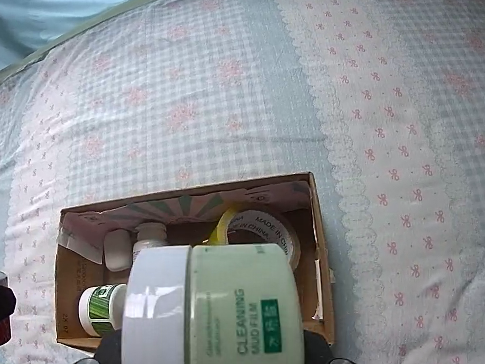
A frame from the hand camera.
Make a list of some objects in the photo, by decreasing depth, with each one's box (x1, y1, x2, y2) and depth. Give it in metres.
1. white plastic bottle: [104, 229, 133, 271], 0.442 m
2. white plastic bottle: [133, 222, 167, 260], 0.408 m
3. cardboard box: [55, 173, 335, 351], 0.397 m
4. white plastic bottle: [78, 284, 126, 337], 0.368 m
5. yellow tape roll: [206, 207, 300, 270], 0.368 m

